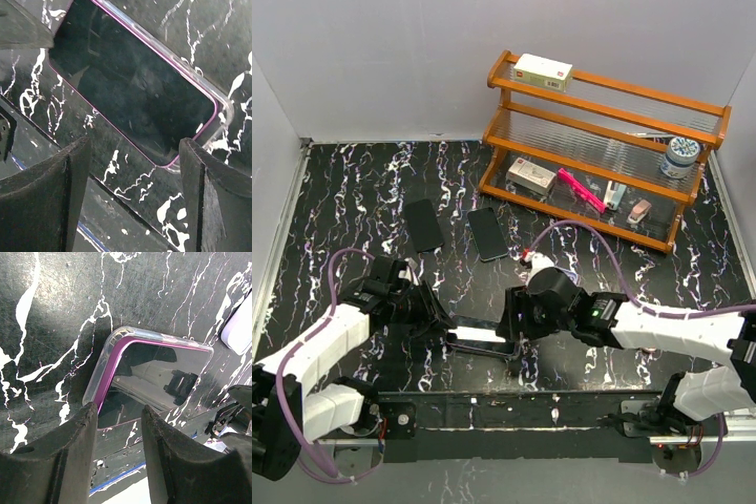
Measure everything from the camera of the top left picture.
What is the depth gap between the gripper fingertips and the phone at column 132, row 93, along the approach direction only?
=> 2.2 inches
